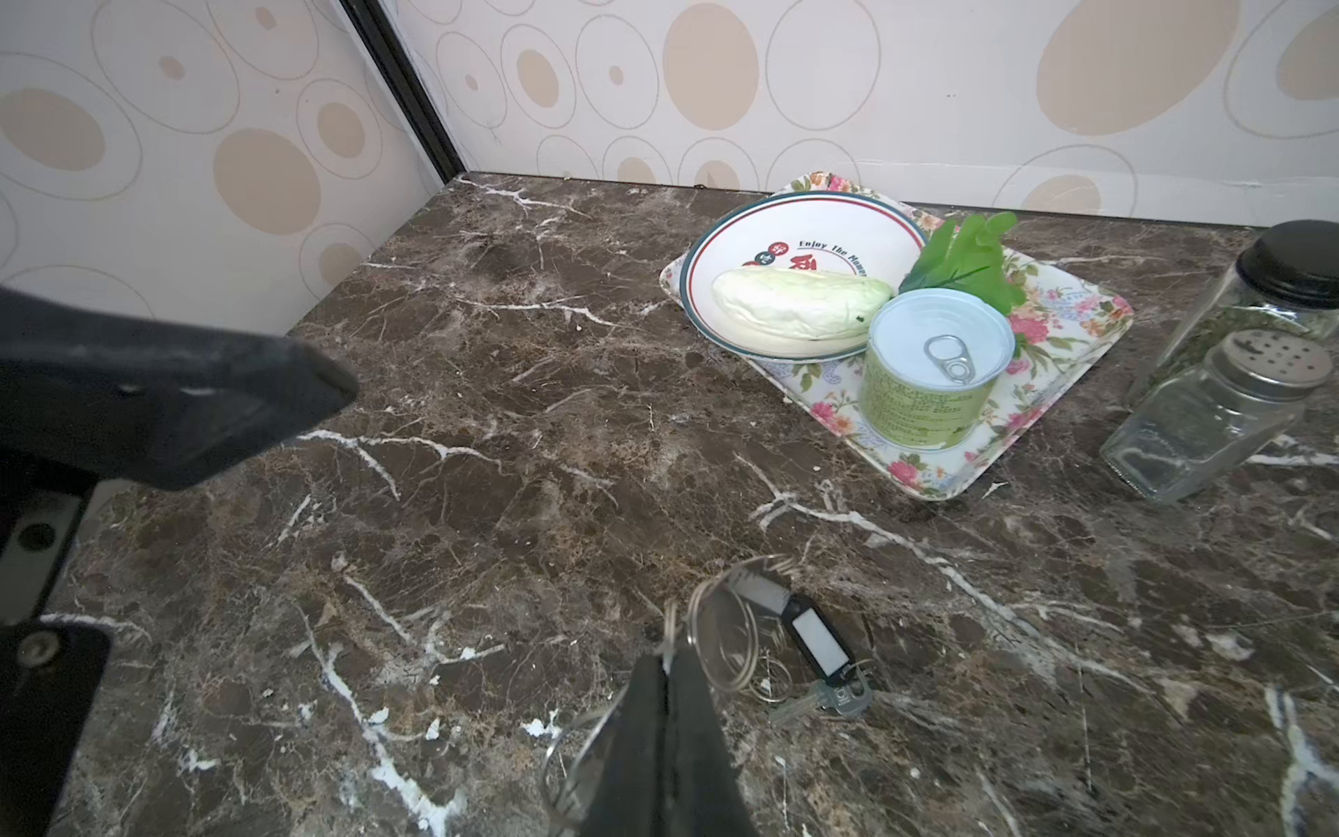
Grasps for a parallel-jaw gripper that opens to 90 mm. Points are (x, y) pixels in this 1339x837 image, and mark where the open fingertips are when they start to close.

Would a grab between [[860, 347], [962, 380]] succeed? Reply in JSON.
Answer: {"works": false, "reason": "finger_hits_object"}

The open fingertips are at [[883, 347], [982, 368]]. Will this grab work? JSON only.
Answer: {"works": false, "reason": "too_narrow"}

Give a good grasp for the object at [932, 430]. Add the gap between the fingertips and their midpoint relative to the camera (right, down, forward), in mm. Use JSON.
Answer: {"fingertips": [[857, 342], [1013, 376]], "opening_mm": 90, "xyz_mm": [167, -34, 298]}

